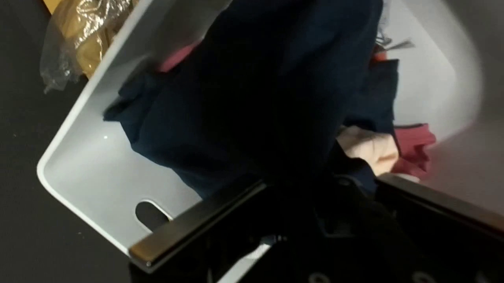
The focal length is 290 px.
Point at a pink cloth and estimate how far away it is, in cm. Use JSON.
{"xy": [415, 138], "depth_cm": 31.0}
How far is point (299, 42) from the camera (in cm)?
16.0
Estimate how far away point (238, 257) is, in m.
0.115
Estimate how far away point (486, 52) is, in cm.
26.9
